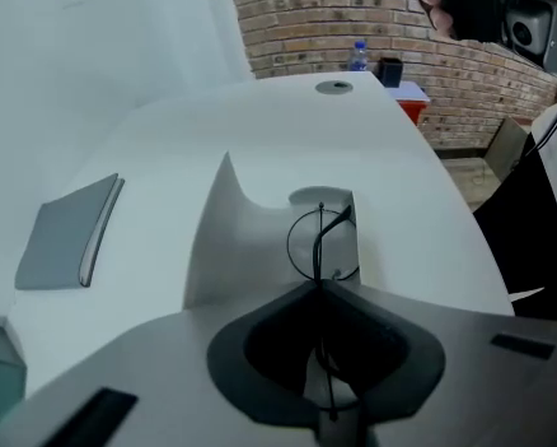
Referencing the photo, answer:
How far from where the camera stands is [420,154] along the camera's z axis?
0.175 m

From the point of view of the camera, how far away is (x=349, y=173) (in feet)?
0.597

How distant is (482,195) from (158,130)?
1.778 metres

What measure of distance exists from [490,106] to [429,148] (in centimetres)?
145.1

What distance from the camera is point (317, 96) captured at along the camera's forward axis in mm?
287

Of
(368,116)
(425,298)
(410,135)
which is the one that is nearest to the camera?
(425,298)

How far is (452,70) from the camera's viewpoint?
1.872 ft

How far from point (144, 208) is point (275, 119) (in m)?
0.212

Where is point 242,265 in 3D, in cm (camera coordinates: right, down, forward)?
(-2.9, 3.4, 15.9)

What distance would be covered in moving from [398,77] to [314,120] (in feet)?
2.773

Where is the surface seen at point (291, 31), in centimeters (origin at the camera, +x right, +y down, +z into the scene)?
(1.5, -85.3, 61.0)

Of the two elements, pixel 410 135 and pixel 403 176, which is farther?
pixel 410 135

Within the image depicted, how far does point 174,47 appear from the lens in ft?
1.679

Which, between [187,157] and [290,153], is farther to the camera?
[187,157]

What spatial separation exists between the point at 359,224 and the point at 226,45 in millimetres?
885

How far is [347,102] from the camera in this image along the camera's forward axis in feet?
0.855

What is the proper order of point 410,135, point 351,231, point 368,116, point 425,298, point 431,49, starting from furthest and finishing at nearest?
1. point 431,49
2. point 368,116
3. point 410,135
4. point 351,231
5. point 425,298

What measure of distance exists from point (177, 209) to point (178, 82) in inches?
26.94

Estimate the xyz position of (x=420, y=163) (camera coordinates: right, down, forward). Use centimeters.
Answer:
(15.6, -6.3, 16.8)

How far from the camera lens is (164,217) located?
198 millimetres

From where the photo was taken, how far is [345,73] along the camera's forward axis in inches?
13.20

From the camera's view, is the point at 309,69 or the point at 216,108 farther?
the point at 309,69

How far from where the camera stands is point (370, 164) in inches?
7.16
